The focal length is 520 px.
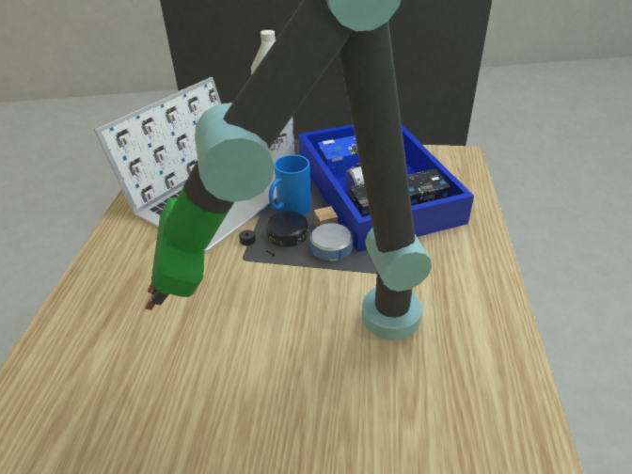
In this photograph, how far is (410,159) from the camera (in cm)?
126.7

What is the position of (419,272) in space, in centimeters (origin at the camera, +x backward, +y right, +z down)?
(-78.2, 15.9, 5.4)

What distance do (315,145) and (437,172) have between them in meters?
0.329

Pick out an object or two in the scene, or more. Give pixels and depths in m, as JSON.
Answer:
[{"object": "mug", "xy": [292, 184], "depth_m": 1.082}, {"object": "gear", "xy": [246, 237], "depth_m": 1.055}, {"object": "can", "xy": [331, 242], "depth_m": 1.011}]

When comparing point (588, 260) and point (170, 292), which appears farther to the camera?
point (588, 260)

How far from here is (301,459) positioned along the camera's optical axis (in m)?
0.710

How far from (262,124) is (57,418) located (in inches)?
21.51

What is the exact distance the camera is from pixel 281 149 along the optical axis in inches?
50.35

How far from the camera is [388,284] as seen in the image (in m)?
0.782

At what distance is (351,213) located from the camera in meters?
1.023

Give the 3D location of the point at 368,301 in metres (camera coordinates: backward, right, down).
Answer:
(-0.888, 0.090, 0.111)

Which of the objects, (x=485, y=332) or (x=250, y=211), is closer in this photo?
(x=485, y=332)

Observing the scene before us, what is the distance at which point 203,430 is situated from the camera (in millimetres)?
750

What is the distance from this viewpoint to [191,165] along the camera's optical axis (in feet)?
4.023

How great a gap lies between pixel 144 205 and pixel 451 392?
0.753m

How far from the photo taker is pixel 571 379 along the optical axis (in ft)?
5.923

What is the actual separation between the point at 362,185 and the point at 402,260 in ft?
1.181

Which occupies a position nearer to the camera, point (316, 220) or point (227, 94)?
point (316, 220)
